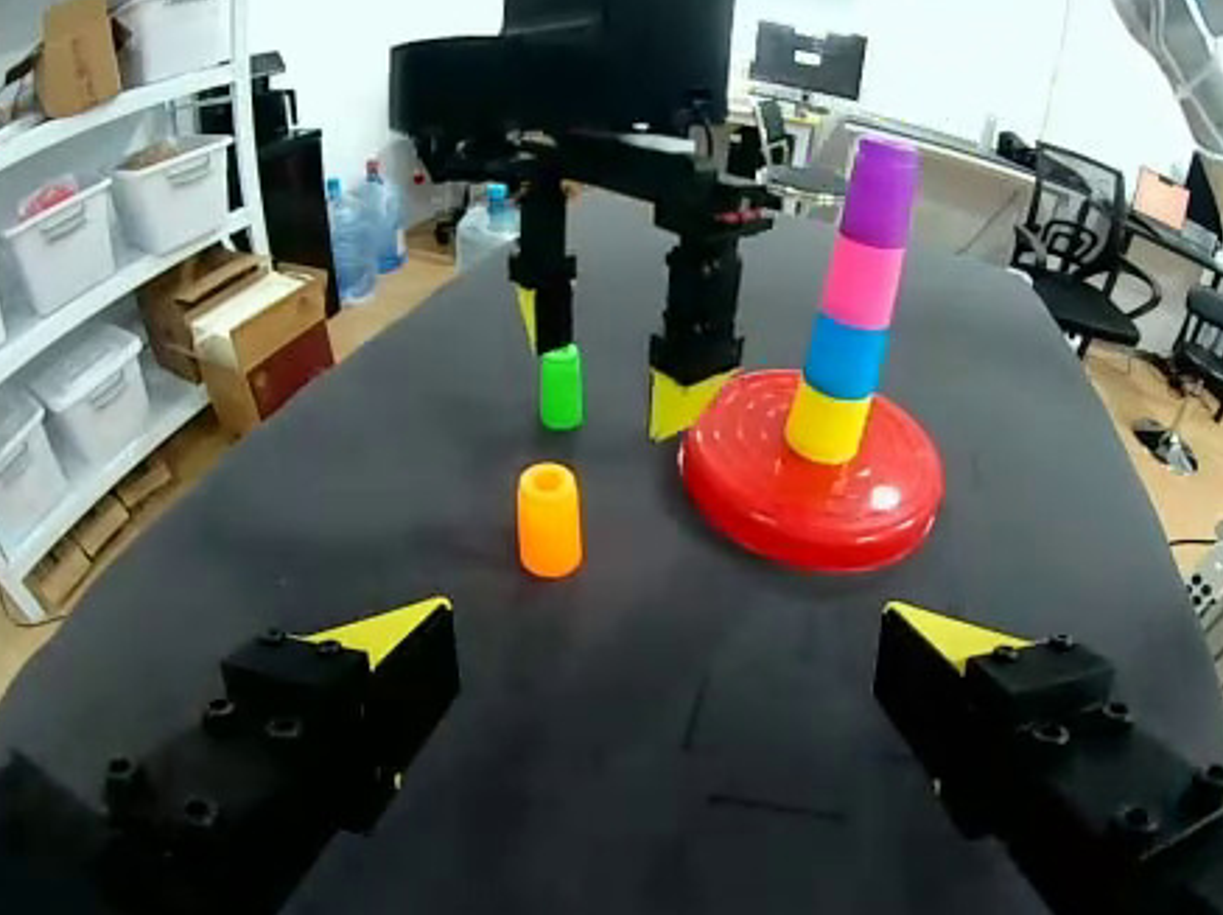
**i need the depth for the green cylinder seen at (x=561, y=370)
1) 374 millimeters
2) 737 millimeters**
1

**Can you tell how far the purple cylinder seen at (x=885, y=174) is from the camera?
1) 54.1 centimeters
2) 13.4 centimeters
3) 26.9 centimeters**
3

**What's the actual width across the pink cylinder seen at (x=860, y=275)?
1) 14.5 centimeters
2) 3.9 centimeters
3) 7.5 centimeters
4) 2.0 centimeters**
2

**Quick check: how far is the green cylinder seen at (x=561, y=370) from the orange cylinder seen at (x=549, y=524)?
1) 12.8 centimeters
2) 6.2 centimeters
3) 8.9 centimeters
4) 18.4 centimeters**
1

